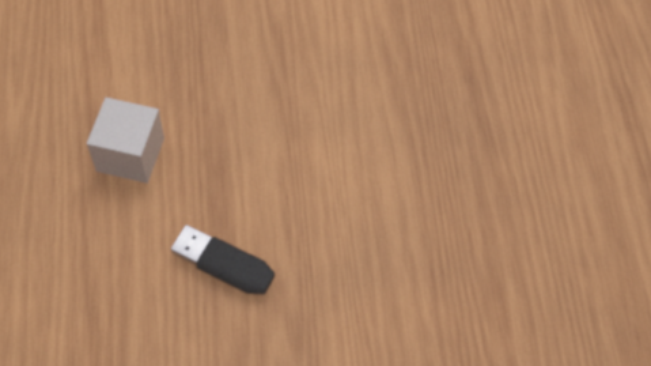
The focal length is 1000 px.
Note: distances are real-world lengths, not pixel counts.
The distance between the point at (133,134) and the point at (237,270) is 7 cm.
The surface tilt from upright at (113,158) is 0 deg.
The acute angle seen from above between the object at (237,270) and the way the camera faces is 67 deg.
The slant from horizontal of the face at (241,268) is 1 deg.
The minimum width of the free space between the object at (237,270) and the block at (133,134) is 3 cm.
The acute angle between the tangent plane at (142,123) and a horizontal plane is 0 deg.
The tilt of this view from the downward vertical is 29 deg.
